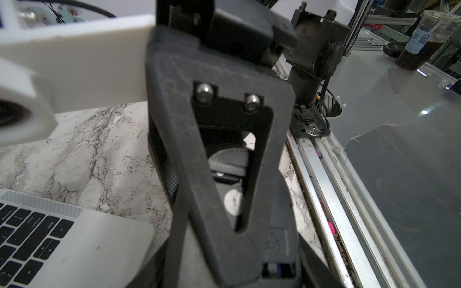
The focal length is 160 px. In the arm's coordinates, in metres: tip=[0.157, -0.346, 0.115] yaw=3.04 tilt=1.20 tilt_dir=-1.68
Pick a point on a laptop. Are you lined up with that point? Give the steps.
Laptop: pixel (68, 246)
Going straight down, the gripper lands at: (230, 266)
Gap right in the picture ≈ -0.173 m
Gap up in the picture ≈ 0.014 m
Picture right, in the arm's axes = (cos(yaw), sin(yaw)) = (cos(3.04), sin(3.04)) = (-0.995, 0.101)
Picture up, in the arm's axes = (-sin(yaw), cos(yaw)) = (-0.101, -0.995)
Move = gap right × picture right + gap up × picture up = -0.173 × (-0.995, 0.101) + 0.014 × (-0.101, -0.995) = (0.171, -0.031) m
New position = tip + move = (0.157, -0.346) + (0.171, -0.031) = (0.328, -0.377) m
Distance to move = √(0.171² + (-0.031)²) = 0.174 m
Lined up (within 0.02 m)? 0.174 ≥ 0.02, so no
